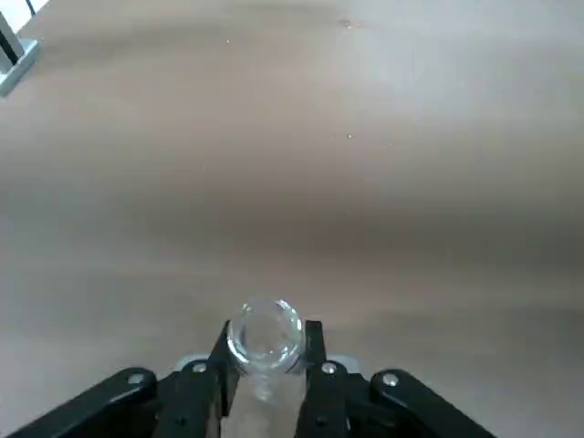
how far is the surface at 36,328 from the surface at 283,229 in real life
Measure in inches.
approximately 6.2 in
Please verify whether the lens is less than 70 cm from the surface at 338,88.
yes
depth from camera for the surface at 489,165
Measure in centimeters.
approximately 28.7 cm
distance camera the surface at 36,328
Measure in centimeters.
approximately 20.1 cm
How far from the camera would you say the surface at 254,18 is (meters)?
approximately 0.411 m
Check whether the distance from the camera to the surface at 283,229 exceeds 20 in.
no
